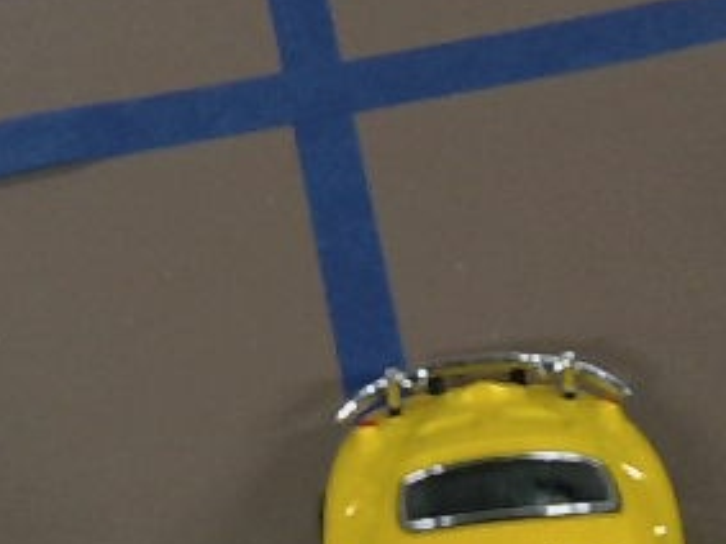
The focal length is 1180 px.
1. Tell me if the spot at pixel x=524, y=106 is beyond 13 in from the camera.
No
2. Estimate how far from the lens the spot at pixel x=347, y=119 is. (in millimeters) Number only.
199
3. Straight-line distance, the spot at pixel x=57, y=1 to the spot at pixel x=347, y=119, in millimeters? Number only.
57
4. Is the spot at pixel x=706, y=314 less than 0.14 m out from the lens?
No
